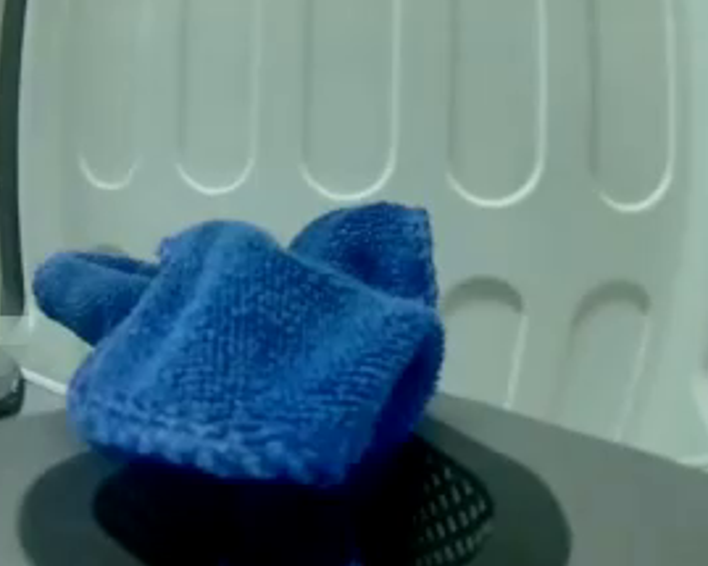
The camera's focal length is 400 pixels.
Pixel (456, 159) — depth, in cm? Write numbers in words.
fifteen centimetres
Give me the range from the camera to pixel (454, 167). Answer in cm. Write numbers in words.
fifteen centimetres
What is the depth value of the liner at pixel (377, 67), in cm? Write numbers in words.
fourteen centimetres
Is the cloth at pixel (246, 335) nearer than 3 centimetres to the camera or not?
no
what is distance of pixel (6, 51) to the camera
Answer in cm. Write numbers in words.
fourteen centimetres
